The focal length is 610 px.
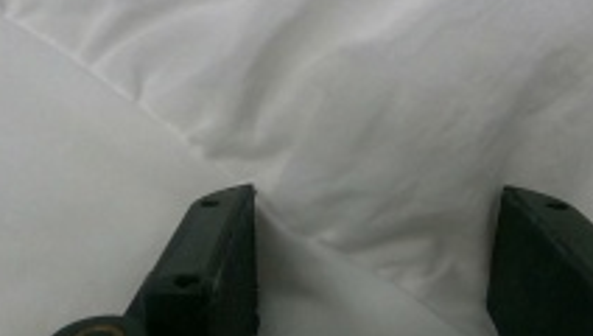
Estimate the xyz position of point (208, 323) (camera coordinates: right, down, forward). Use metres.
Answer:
(-0.010, 0.019, 0.072)

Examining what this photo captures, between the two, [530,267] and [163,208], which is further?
[163,208]

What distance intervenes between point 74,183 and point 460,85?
0.281 ft

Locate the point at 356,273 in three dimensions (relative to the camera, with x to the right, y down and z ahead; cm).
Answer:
(1.1, 1.9, 10.8)

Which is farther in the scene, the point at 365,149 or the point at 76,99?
the point at 76,99

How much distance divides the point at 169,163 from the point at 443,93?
6.0cm

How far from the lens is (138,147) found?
0.453 ft

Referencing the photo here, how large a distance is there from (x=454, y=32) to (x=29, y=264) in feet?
0.32

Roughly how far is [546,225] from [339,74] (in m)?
0.05

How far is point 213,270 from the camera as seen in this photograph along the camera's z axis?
0.08 m

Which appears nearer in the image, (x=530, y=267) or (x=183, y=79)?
(x=530, y=267)

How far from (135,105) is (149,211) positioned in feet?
0.10

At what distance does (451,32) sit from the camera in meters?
0.11

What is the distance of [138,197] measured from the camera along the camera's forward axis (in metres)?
0.13

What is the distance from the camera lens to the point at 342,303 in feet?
0.35

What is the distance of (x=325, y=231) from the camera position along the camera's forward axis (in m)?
0.11

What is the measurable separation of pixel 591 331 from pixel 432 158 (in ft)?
0.14

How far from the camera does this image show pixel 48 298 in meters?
0.12

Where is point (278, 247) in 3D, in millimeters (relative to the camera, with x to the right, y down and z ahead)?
(-3, 15, 114)

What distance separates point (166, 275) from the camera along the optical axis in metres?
0.08

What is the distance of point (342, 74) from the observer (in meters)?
0.12
